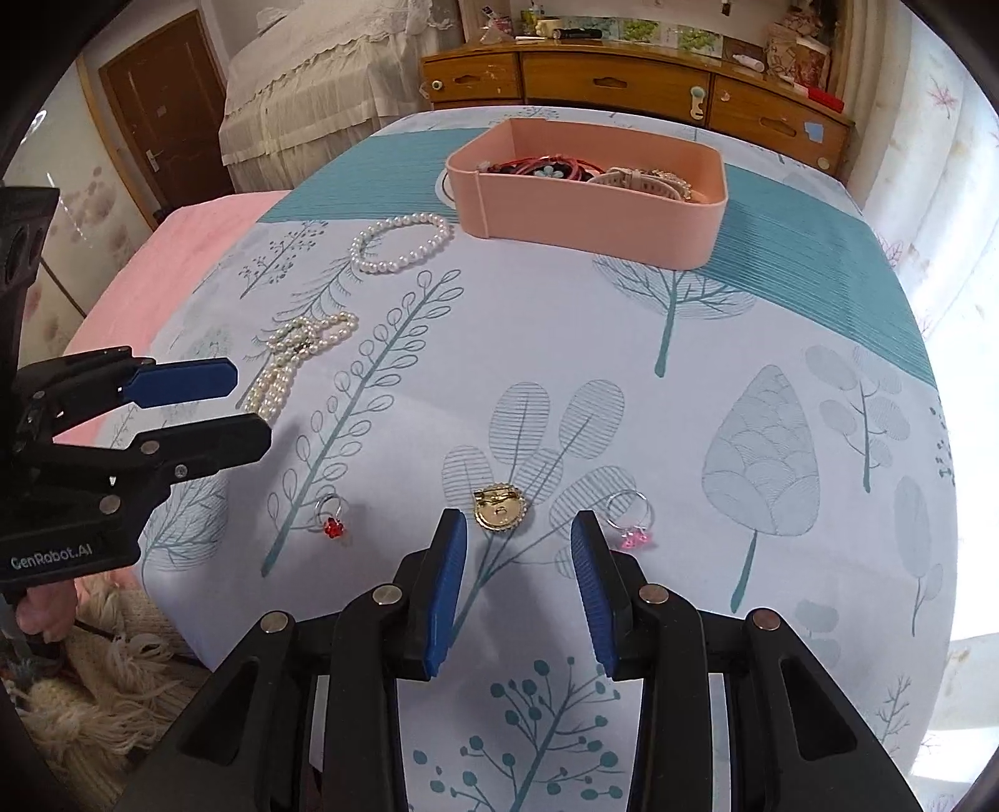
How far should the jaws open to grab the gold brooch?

0.8 inches.

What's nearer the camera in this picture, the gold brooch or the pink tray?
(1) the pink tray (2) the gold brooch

2

